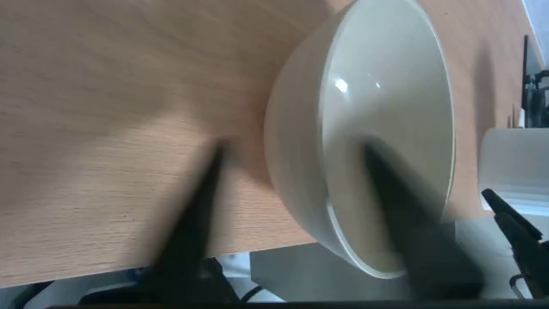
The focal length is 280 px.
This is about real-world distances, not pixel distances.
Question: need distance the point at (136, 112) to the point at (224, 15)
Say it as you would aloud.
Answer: six centimetres

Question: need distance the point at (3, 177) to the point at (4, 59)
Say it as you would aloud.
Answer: three centimetres

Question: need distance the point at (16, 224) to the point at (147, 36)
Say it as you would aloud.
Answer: eight centimetres

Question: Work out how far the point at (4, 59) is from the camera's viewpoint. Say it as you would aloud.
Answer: eight centimetres

